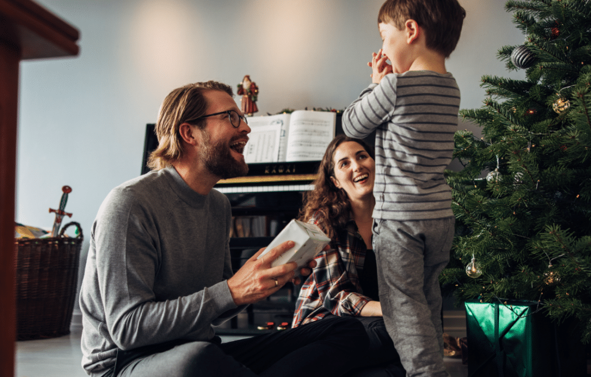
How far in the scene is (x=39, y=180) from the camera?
349cm

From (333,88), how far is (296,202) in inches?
39.7

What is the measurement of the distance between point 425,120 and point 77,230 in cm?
268

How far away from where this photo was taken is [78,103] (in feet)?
11.5

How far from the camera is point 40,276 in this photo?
9.12ft

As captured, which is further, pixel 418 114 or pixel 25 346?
pixel 25 346

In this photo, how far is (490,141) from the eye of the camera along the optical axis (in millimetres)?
2020

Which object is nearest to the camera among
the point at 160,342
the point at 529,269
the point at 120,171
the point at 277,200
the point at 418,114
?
the point at 160,342

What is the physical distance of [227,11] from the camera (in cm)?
327

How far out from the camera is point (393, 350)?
1514mm

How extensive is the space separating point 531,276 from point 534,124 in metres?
0.59

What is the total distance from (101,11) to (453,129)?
10.5 ft

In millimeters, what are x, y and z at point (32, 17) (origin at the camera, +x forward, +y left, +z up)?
(395, 233, 151)

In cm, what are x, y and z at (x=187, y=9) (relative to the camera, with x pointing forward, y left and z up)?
(336, 81, 135)

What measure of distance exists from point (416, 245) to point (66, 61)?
3.33 m

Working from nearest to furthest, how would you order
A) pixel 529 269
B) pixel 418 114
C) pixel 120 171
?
pixel 418 114
pixel 529 269
pixel 120 171

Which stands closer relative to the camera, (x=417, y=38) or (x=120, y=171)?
(x=417, y=38)

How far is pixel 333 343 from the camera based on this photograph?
1250 millimetres

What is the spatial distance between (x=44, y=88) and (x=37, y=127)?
0.32 m

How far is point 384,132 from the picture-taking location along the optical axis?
1.32 metres

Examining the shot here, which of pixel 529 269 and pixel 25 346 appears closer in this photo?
pixel 529 269

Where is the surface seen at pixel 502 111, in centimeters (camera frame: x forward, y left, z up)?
(183, -85, 31)

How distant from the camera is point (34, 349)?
8.17ft
